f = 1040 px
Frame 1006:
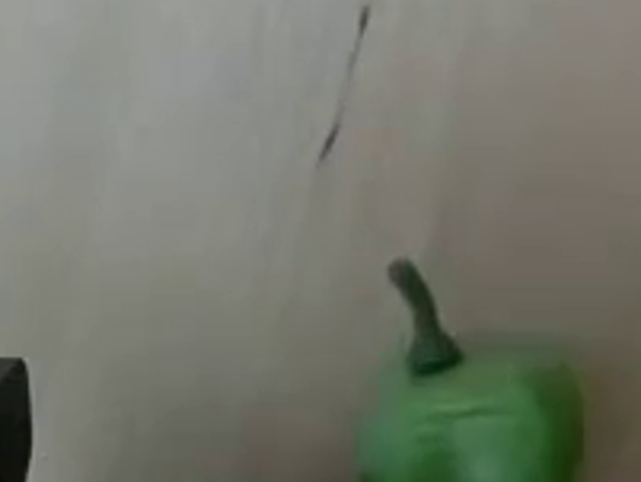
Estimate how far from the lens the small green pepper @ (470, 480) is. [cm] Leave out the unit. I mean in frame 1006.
11.6
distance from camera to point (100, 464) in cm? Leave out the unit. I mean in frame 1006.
14.1
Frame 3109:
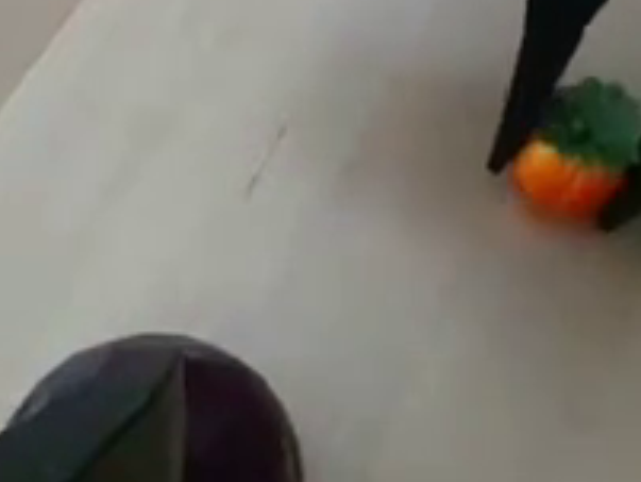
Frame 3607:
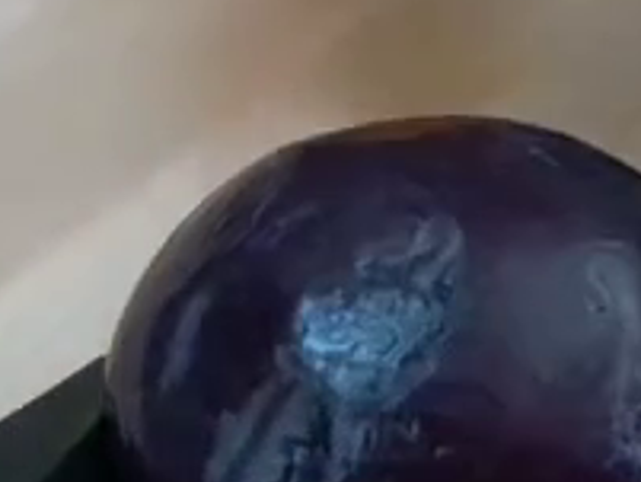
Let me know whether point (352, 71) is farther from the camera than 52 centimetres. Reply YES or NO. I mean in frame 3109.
NO
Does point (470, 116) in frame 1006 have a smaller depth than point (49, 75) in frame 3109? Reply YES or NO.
YES
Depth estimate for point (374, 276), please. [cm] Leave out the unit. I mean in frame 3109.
29.2
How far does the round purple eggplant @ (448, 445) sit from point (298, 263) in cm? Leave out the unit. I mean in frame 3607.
1.8
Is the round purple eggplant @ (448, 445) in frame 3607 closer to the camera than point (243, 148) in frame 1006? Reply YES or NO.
YES
